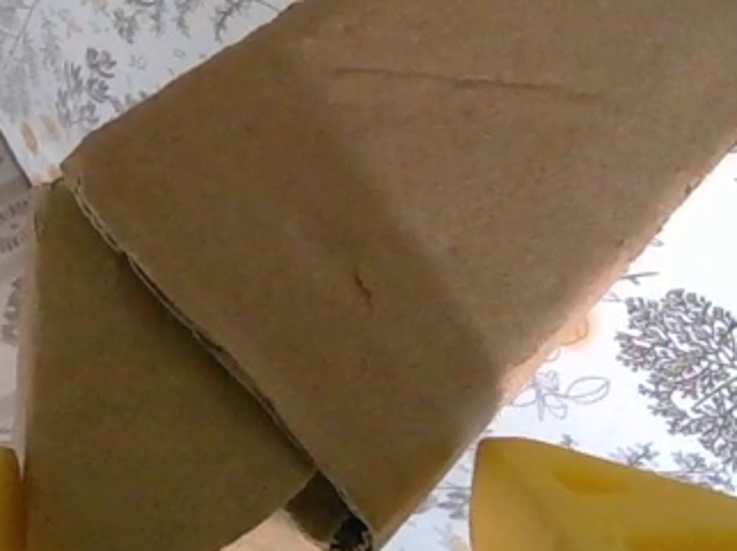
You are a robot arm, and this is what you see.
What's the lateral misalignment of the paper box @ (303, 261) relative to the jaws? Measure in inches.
Maybe 0.2in right.

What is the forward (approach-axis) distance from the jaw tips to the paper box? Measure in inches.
0.5in ahead.

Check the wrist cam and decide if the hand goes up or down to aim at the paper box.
Up from the camera's view.

